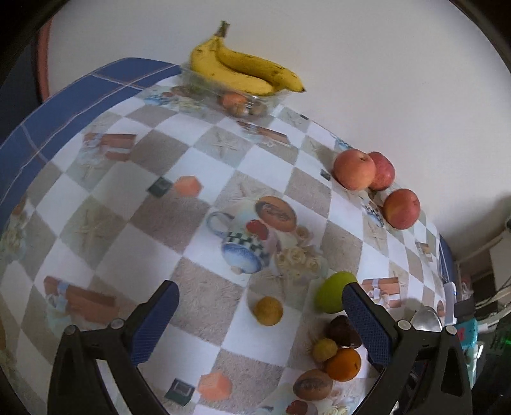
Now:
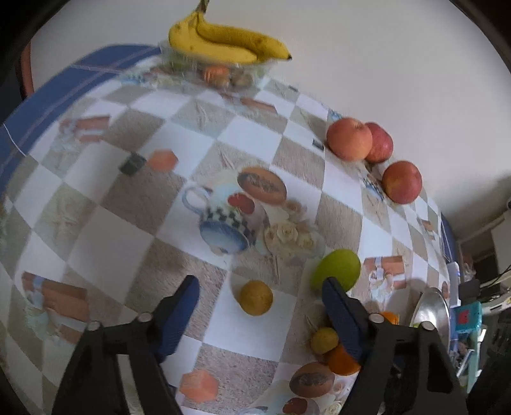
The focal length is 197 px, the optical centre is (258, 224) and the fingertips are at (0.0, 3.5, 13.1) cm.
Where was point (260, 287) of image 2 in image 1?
[272, 302]
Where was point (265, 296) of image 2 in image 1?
[277, 310]
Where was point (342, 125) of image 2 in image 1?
[348, 157]
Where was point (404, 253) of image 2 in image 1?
[401, 275]
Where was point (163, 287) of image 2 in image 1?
[189, 299]
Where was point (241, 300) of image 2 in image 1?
[256, 313]
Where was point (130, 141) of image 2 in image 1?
[157, 164]
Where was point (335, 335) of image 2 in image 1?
[334, 345]
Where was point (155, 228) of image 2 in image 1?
[181, 247]
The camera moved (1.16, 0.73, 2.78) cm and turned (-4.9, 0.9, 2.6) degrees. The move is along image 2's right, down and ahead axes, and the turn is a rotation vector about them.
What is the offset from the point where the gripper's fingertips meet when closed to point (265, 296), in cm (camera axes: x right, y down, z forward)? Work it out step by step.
In image 1: (277, 310)
Lens distortion: too large to triangulate
Estimated depth ≈ 13.5 cm
Right of the camera ≈ 0.5 cm
Down from the camera ≈ 5.2 cm
From the fingertips = (right, down, depth) − fingertips = (0.5, 5.2, 13.5) − (0.0, 3.5, 13.1) = (0.5, 1.7, 0.4) cm
Between the fingers? maybe
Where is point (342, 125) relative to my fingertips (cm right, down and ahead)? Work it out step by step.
In image 1: (348, 157)
Lens distortion: too large to triangulate
Estimated depth ≈ 23.6 cm
Right of the camera ≈ 12.0 cm
Down from the camera ≈ -14.2 cm
From the fingertips = (right, down, depth) − fingertips = (12.0, -14.2, 23.6) − (0.0, 3.5, 13.1) = (12.0, -17.7, 10.5) cm
Between the fingers? no
